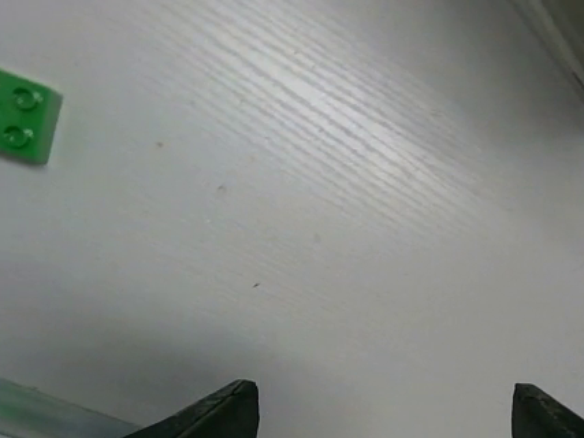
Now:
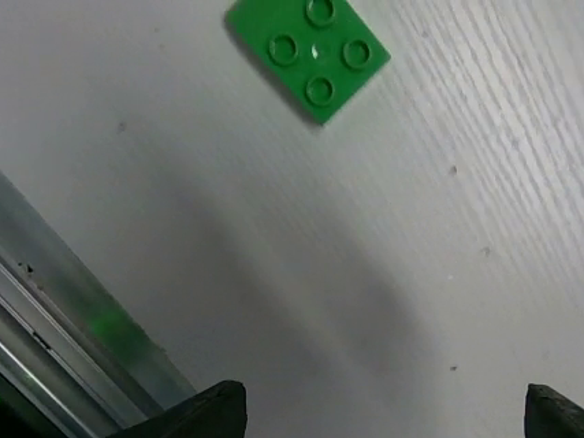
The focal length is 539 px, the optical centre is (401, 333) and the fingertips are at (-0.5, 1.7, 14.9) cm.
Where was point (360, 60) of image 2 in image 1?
[30, 101]
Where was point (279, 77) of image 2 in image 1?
out of view
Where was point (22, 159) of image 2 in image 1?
out of view
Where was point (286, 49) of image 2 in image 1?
out of view
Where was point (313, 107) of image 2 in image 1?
[18, 149]
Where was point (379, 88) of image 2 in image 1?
[69, 115]
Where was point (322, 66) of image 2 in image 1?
[3, 118]
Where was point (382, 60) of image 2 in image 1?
[50, 93]
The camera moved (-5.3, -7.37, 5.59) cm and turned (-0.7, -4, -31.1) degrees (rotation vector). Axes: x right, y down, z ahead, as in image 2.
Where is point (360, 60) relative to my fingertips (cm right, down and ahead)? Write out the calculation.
In image 1: (30, 101)
Lens distortion: small
With the camera's turn undone = (30, 101) rotated by (0.7, 4, 31.1) degrees = (246, -43)
Disparity in x = 246 - 360 = -114 px
Pixels from centre = 246 - 401 = -155 px
Depth = (focal length * move right - pixels from centre * move ahead) / disparity = (539 * (-5.3) - (-155) * 5.59) / (-114) = (-2856.7 - (-866.45)) / (-114) = -1990.25 / (-114) = 17.5 cm
Right of the camera = (x - centre x) * depth / focal length = (360 - 401) * 17.5 / 539 = -1.3 cm
Down from the camera = (y - centre y) * depth / focal length = (60 - 333) * 17.5 / 539 = -8.9 cm
From the fingertips = (right, down, depth) - fingertips = (-1.3, -8.9, 17.5) - (-0.5, 1.7, 14.9) = (-0.8, -10.6, 2.6) cm
Between the fingers? no
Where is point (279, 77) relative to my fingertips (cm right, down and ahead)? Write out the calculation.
In image 1: out of view, so can't triangulate
Estimated depth: about 17.0 cm
Right of the camera = (x - centre x) * depth / focal length = (279 - 401) * 17.0 / 539 = -3.8 cm
Down from the camera = (y - centre y) * depth / focal length = (77 - 333) * 17.0 / 539 = -8.1 cm
From the fingertips = (right, down, depth) - fingertips = (-3.8, -8.1, 17.0) - (-0.5, 1.7, 14.9) = (-3.3, -9.8, 2.1) cm
Between the fingers? no
